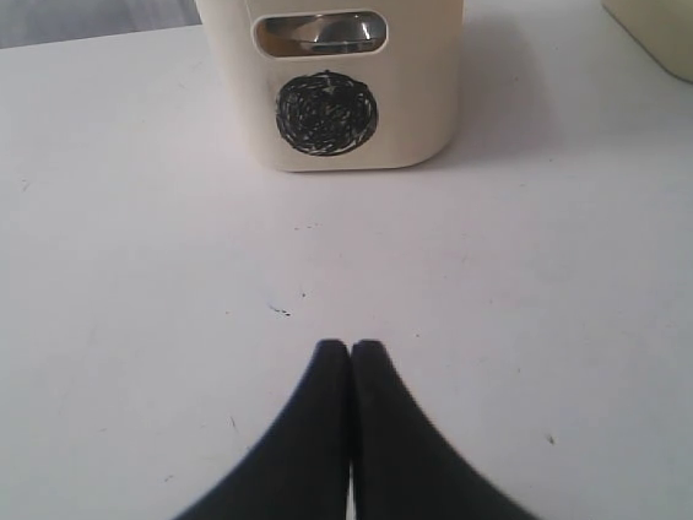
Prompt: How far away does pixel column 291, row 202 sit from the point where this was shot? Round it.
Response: 41 centimetres.

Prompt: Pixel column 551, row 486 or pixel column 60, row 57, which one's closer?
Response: Pixel column 551, row 486.

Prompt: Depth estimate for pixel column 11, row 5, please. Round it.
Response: 72 centimetres.

